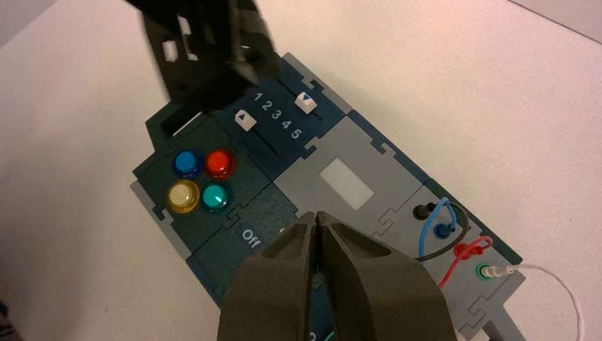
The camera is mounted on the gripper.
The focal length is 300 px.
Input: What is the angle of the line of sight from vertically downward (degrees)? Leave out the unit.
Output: 17
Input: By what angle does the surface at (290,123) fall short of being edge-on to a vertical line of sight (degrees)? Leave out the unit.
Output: 89
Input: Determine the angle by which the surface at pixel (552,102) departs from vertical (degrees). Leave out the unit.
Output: 90
